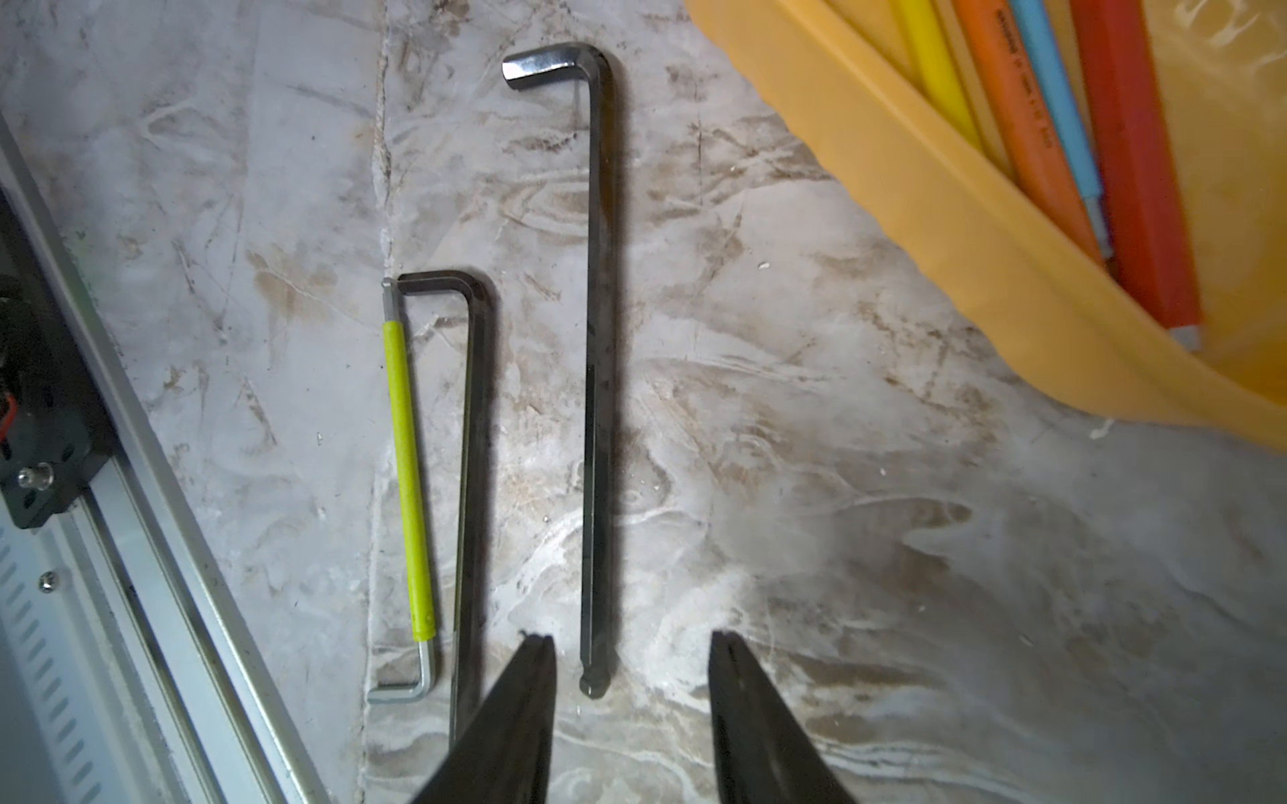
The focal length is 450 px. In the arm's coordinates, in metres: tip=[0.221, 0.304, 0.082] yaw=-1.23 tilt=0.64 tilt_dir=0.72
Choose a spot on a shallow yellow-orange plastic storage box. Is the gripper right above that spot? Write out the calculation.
Shallow yellow-orange plastic storage box: pixel (820, 54)
Going straight down, the gripper lands at: (686, 579)
Gap right in the picture: about 0.042 m
Gap up in the picture: about 0.128 m
Picture right, in the arm's axes = (cos(yaw), sin(yaw)) = (cos(-1.23), sin(-1.23)) = (0.334, -0.942)
Picture up, in the arm's axes = (-sin(yaw), cos(yaw)) = (0.942, 0.334)
Move = gap right * picture right + gap up * picture up = 0.042 * (0.334, -0.942) + 0.128 * (0.942, 0.334) = (0.135, 0.003) m
New position = tip + move = (0.221, 0.304) + (0.135, 0.003) = (0.356, 0.307) m
Distance to move = sqrt(0.135^2 + 0.003^2) = 0.135 m
Lined up (within 0.02 m)? 0.135 >= 0.02, so no
